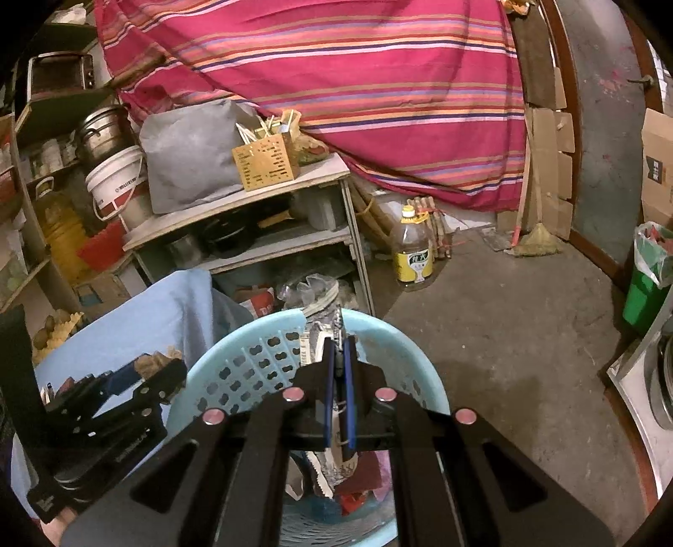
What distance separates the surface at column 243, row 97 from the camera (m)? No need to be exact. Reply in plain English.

Relative to the camera, the surface at column 243, row 97 sits at a depth of 0.77 m.

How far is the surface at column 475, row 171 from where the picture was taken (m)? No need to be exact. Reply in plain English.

The range from the camera to the surface at column 475, row 171 is 1.00 m.

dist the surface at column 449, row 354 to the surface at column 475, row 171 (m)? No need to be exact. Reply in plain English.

In the real scene, the surface at column 449, row 354 and the surface at column 475, row 171 are separated by 0.82 m, point to point.

